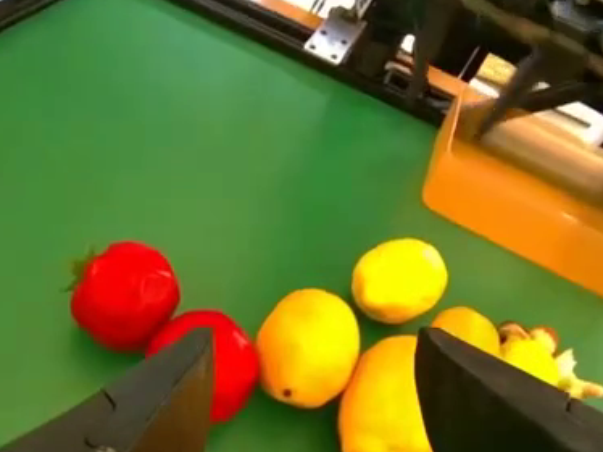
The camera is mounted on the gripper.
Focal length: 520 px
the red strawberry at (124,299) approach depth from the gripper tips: 0.19 metres.
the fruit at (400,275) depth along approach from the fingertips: 0.27 metres.
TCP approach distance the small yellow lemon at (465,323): 0.25 metres.
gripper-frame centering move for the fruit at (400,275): 0.10 metres to the right, 0.09 metres down.
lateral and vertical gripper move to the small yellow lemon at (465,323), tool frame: 0.15 metres to the right, 0.12 metres down.
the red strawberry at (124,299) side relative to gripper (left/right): Left.
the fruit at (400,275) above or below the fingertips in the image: Above.
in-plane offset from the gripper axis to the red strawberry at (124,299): 0.09 metres to the left, 0.07 metres down.
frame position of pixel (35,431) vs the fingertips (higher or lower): Lower.
